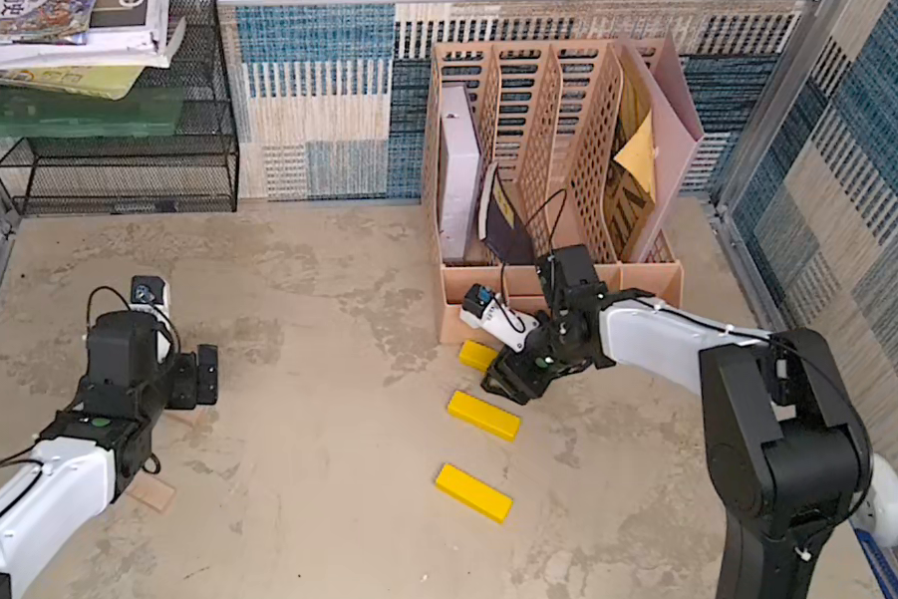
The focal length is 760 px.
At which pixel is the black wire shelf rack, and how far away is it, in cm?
(195, 168), 121.2 cm
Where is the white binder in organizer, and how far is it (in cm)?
(460, 146), 100.7 cm
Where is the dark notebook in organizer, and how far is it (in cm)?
(509, 233), 109.9 cm
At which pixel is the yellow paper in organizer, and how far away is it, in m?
(637, 154), 0.923 m
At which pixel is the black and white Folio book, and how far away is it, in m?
(132, 25), 0.810 m
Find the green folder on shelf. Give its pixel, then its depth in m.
(140, 114), 1.020 m
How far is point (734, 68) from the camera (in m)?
1.08
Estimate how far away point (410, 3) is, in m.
1.01
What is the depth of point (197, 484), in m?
0.94
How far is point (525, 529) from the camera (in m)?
0.90
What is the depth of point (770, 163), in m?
1.15
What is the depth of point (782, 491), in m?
0.54
